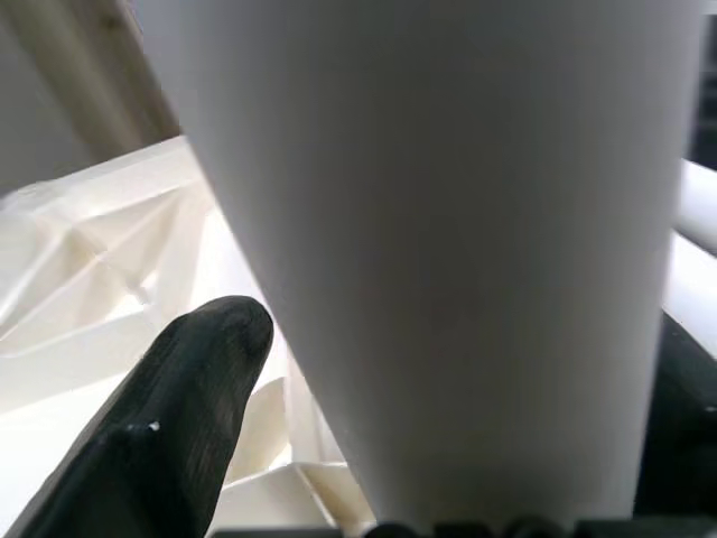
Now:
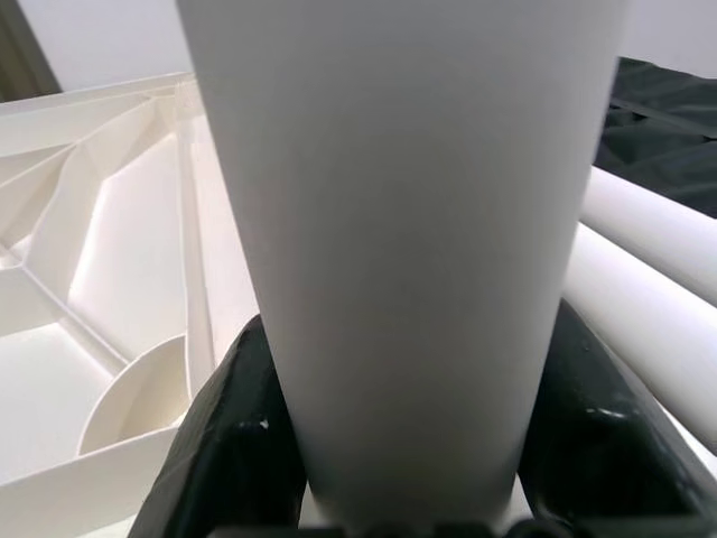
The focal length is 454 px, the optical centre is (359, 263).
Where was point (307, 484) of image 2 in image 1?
out of view
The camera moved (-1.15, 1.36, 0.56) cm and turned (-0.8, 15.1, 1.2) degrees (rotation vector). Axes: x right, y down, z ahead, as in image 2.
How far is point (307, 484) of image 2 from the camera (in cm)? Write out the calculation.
In image 1: out of view, so can't triangulate
Depth by eye ≈ 6.9 cm
